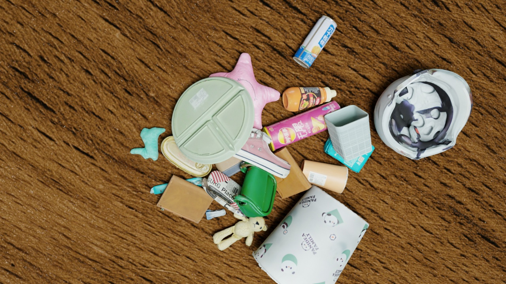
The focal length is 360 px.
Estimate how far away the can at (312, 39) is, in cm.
96.9
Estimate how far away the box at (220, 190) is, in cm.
98.3
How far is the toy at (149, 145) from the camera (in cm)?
97.3
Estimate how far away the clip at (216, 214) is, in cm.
103.2
